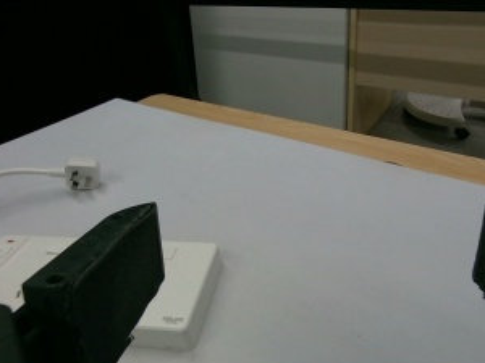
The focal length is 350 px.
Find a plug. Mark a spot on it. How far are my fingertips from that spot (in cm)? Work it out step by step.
Where the fingertips would meet: pixel (313, 213), depth ≈ 11.2 cm
Plug: pixel (83, 168), depth ≈ 40.9 cm
Ahead = object depth − fingertip depth = 40.9 − 11.2 = 29.7 cm
Right of the fingertips ≈ -24.5 cm
Down from the fingertips ≈ -3.6 cm
Distance = √(ahead² + right² + down²) = √(29.7² + (-24.5)² + (-3.6)²) = 38.7 cm
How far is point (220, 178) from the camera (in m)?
0.430
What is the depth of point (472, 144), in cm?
161.4
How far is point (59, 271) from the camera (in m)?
0.062
